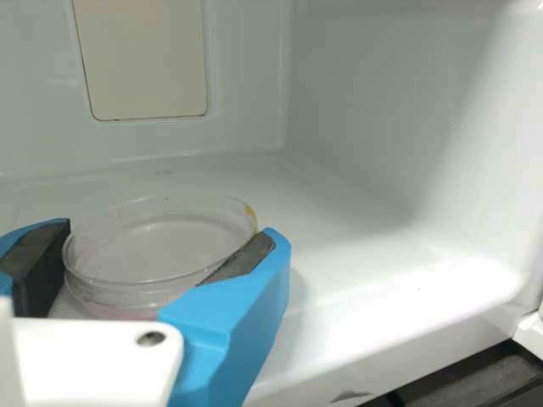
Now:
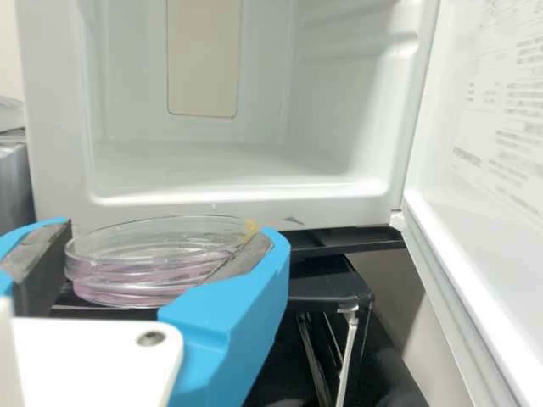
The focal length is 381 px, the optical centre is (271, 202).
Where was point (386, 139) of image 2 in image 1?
[519, 187]
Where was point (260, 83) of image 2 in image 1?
[239, 56]
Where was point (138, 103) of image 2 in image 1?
[39, 110]
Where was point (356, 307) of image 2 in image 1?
out of view
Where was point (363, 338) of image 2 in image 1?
out of view
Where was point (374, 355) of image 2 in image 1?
out of view
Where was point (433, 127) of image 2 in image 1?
out of view
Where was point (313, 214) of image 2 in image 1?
[387, 371]
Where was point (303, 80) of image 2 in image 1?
[310, 47]
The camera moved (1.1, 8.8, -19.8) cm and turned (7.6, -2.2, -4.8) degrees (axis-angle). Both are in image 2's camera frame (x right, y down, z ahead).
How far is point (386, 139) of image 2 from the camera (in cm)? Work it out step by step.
Same point in image 1: (519, 187)
Lens distortion: small
Corrected for the turn = (519, 187) rotated by (-7.6, 2.2, 4.8) degrees = (541, 260)
Shift in x = 541 − 386 = 155 px
Pixels from centre = 541 − 271 = 270 px
Depth = (focal length × move right − pixels from centre × move ahead) / shift = (381 × 1.1 − 270 × (-19.8)) / 155 = (419.1 − (-5346)) / 155 = 5765.1 / 155 = 37.2 cm
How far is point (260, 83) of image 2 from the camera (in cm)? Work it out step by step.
Same point in image 1: (239, 56)
Lens distortion: small
Corrected for the turn = (239, 56) rotated by (-7.6, 2.2, 4.8) degrees = (264, 110)
Shift in y = 110 − 83 = 27 px
Pixels from centre = 110 − 202 = -92 px
Depth = (focal length × move down − pixels from centre × move ahead) / shift = (381 × 8.8 − (-92) × (-19.8)) / 27 = (3352.8 − 1821.6) / 27 = 1531.2 / 27 = 56.7 cm
